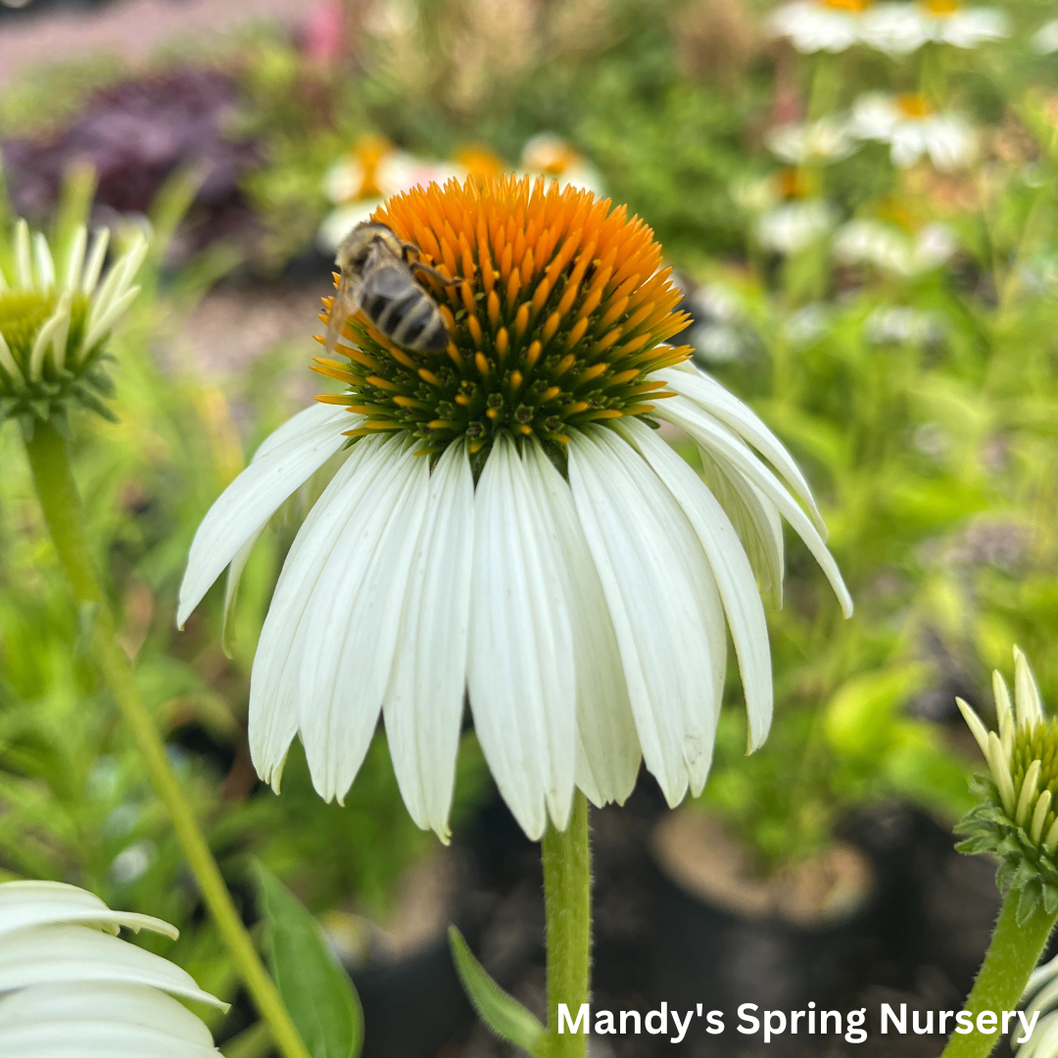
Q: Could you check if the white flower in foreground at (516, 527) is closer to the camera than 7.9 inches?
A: Yes
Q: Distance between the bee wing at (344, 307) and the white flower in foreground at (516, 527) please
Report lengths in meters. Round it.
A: 0.03 meters
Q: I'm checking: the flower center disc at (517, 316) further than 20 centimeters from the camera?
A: No
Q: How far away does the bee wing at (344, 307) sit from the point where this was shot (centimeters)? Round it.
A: 13 centimeters
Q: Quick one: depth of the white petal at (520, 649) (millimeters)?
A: 102 millimeters
